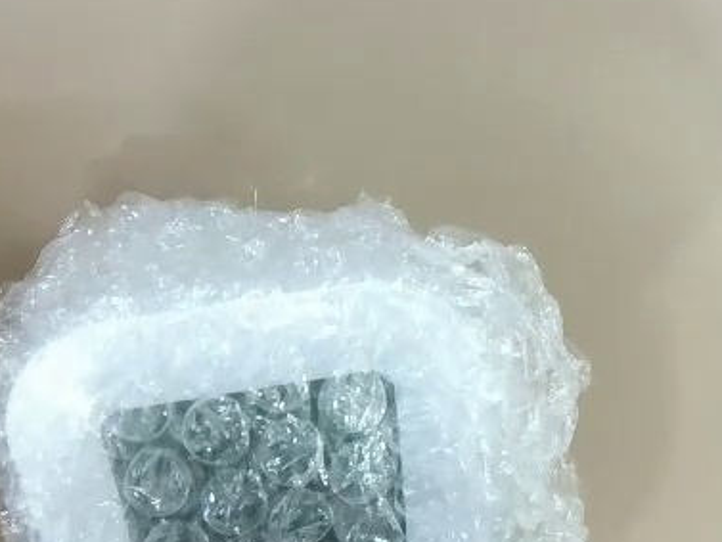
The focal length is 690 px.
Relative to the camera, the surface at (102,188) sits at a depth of 12.9 cm.
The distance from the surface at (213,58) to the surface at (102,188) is 3.4 cm.
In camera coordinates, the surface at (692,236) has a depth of 13.7 cm.
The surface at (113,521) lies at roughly 8.3 cm from the camera.
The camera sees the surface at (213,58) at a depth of 12.1 cm.
